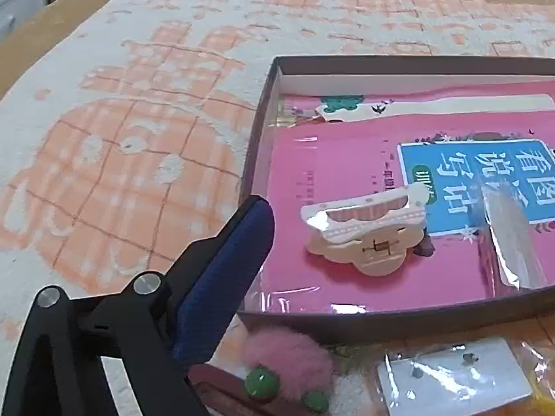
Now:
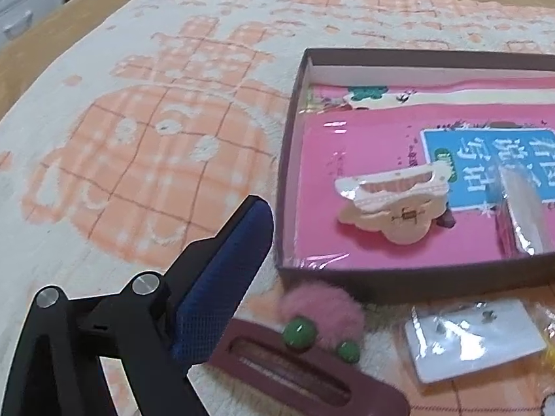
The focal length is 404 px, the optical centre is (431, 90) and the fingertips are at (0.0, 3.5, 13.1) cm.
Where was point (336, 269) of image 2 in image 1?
[302, 309]
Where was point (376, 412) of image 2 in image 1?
out of view
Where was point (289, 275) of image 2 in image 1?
[250, 319]
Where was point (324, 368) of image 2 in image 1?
out of view
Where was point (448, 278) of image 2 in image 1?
[425, 315]
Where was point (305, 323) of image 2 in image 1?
[267, 373]
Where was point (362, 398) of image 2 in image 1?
out of view
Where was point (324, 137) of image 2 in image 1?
[294, 154]
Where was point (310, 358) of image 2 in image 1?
[274, 410]
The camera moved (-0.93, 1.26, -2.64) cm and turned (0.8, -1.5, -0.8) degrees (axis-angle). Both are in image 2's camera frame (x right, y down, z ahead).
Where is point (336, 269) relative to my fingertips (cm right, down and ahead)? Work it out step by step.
In image 1: (302, 309)
Lens distortion: too large to triangulate
Depth by eye ~ 17.1 cm
Right of the camera ~ -4.5 cm
Down from the camera ~ 8.3 cm
From the fingertips = (right, down, depth) - fingertips = (-4.5, 8.3, 17.1) - (0.0, 3.5, 13.1) = (-4.5, 4.8, 4.0) cm
Would closing now pinch that exact spot? no
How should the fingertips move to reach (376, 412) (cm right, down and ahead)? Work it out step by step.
In image 1: out of view, so can't triangulate
Depth by eye ~ 12.5 cm
Right of the camera ~ -2.3 cm
Down from the camera ~ 13.2 cm
From the fingertips = (right, down, depth) - fingertips = (-2.3, 13.2, 12.5) - (0.0, 3.5, 13.1) = (-2.3, 9.7, -0.6) cm
Would closing now pinch that exact spot? no
